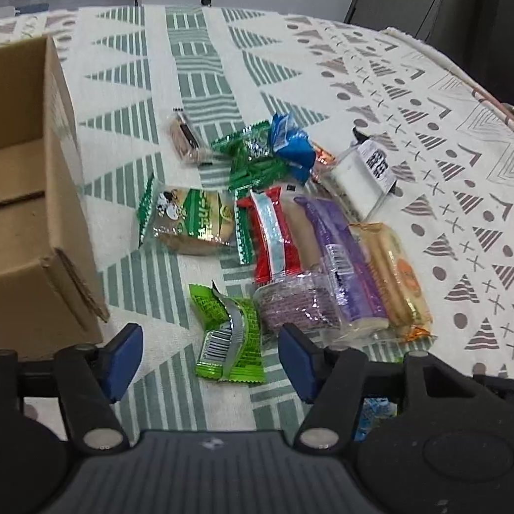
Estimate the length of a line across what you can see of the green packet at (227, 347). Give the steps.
Actual span: about 4.9 cm
Edge pixels: (224, 295), (230, 381)
Span in pixels = sqrt((230 - 224)^2 + (381 - 295)^2) = 86 px
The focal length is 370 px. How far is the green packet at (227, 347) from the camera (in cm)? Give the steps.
Depth = focal length * actual span / span in pixels = 370 * 4.9 / 86 = 21.1 cm
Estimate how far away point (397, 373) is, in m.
0.083
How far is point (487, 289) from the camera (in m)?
0.269
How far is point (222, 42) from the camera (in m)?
0.421
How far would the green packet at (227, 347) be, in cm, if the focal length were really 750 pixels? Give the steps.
Depth = focal length * actual span / span in pixels = 750 * 4.9 / 86 = 42.7 cm
